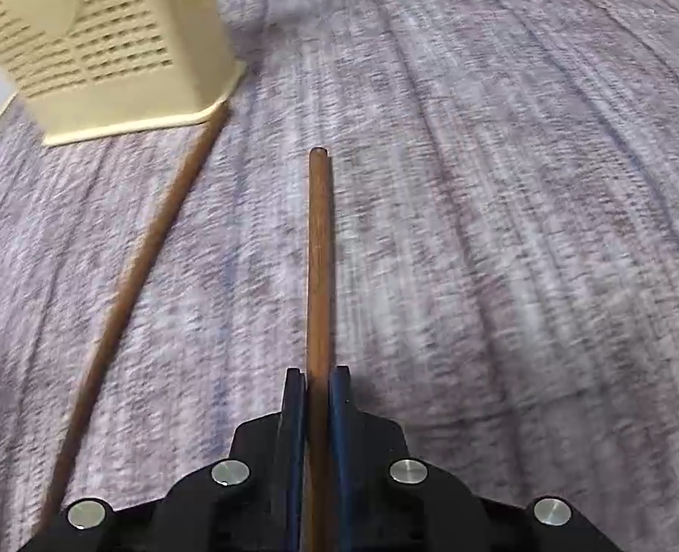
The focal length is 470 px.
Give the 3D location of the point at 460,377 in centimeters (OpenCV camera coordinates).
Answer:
(3.4, 2.9, 12.7)

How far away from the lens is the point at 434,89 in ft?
0.688

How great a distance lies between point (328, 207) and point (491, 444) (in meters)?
0.102

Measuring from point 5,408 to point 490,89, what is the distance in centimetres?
25.5

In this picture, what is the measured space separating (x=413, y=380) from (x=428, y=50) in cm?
18.8

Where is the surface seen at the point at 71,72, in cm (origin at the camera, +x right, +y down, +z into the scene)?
(-14.4, -11.0, 20.3)

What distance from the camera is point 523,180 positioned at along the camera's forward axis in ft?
0.547

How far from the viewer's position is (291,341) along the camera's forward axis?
14.3cm

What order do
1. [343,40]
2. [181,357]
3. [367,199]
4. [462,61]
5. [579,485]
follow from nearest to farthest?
[579,485]
[181,357]
[367,199]
[462,61]
[343,40]

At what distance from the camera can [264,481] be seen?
3.01 inches

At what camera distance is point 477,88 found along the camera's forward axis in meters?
0.206

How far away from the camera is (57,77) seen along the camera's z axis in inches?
8.13

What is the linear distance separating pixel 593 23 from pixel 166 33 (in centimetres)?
25.8

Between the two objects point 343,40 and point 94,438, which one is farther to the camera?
point 343,40

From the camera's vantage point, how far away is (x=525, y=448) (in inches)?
4.39

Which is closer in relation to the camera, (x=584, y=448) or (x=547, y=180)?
(x=584, y=448)

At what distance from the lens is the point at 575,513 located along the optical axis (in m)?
0.065

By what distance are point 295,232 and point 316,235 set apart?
0.010 meters

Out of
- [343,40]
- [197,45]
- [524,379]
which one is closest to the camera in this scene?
[524,379]

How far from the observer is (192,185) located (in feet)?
0.643

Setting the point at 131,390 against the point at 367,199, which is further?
the point at 367,199

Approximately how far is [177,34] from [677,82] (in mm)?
266

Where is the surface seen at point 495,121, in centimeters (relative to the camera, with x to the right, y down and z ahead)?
(6.9, -6.7, 19.0)
